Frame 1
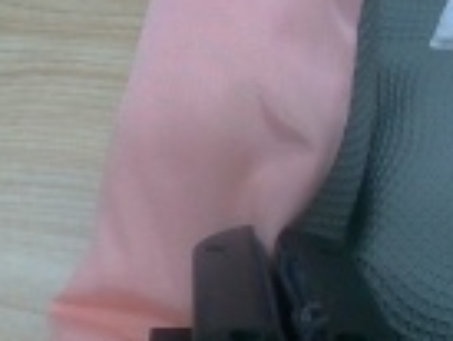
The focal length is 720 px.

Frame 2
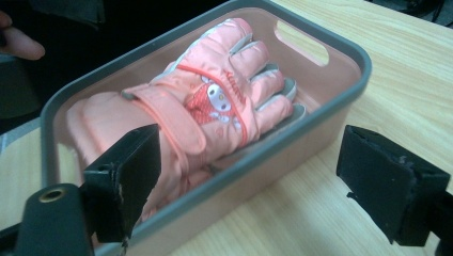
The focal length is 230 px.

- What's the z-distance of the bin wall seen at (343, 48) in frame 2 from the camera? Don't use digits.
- one hundred ninety-six millimetres
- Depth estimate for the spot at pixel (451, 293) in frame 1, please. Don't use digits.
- eighty-nine millimetres
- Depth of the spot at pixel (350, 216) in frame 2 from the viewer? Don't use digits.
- one hundred ninety-six millimetres
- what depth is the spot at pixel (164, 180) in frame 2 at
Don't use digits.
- one hundred forty-six millimetres
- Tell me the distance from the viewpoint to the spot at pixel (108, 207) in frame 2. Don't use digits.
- sixty-four millimetres
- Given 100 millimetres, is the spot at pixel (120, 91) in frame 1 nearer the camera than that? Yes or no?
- no
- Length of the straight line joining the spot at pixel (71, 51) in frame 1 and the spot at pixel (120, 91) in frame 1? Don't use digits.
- twenty-one millimetres
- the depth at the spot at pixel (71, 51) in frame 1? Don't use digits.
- one hundred ninety millimetres
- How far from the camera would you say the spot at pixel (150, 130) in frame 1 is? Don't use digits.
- one hundred four millimetres
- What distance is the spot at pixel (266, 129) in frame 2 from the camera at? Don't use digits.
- two hundred seven millimetres
